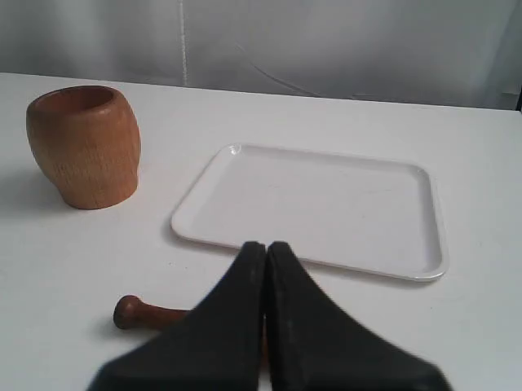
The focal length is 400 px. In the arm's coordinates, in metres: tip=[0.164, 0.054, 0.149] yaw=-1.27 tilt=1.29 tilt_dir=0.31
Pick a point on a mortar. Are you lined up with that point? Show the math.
Mortar: at (83, 147)
Going straight down, the gripper lands: below the image
Gap right in the image ≈ -0.171 m
Gap up in the image ≈ 0.252 m
Image right, in the arm's axes = (cos(yaw), sin(yaw)) = (cos(-1.27), sin(-1.27)) = (0.296, -0.955)
Image up, in the arm's axes = (-sin(yaw), cos(yaw)) = (0.955, 0.296)
Move = gap right × image right + gap up × image up = -0.171 × (0.296, -0.955) + 0.252 × (0.955, 0.296) = (0.190, 0.238) m
New position = tip + move = (0.164, 0.054) + (0.190, 0.238) = (0.354, 0.292) m
Length of the move = √(0.190² + 0.238²) = 0.305 m
Lined up (within 0.02 m)? 0.305 ≥ 0.02, so no
